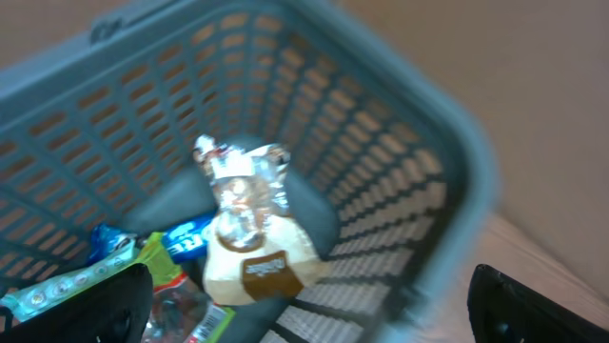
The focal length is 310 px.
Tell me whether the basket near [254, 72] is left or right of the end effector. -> left
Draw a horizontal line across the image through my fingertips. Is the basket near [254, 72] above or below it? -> above
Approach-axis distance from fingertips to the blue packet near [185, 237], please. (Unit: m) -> 0.233
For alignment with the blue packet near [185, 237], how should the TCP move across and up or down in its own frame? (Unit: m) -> 0.148 to the left; 0.167 down
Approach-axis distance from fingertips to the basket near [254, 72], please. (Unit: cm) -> 30.6
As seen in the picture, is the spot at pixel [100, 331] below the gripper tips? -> yes
